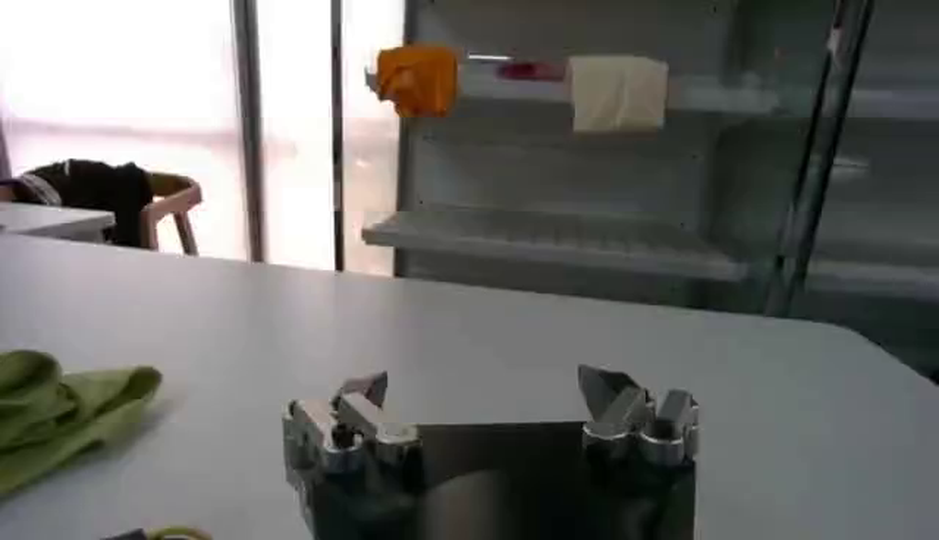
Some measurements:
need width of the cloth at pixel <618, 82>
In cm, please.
19.5 centimetres
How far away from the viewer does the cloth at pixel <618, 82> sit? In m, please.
1.024 metres
